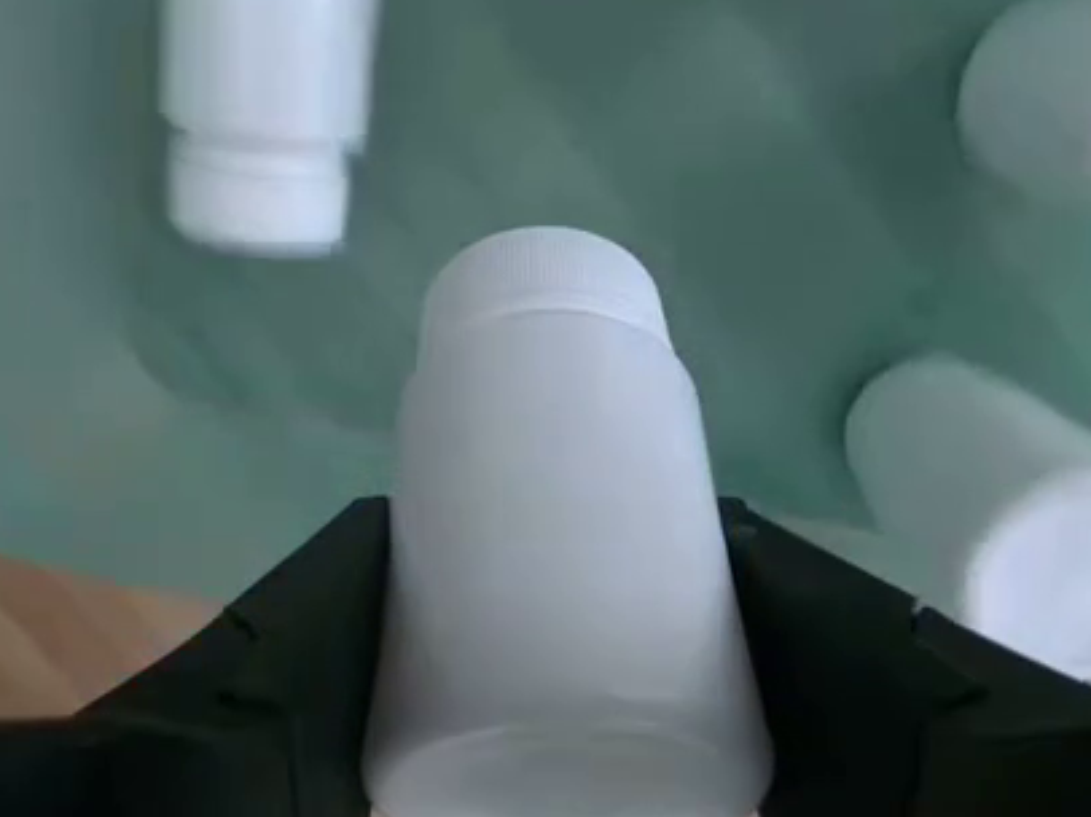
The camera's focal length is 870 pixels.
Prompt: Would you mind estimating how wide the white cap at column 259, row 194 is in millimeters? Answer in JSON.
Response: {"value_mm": 19}

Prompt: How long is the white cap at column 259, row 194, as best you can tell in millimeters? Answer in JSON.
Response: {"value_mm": 33}

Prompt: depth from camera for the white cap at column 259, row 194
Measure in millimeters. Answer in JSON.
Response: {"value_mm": 158}

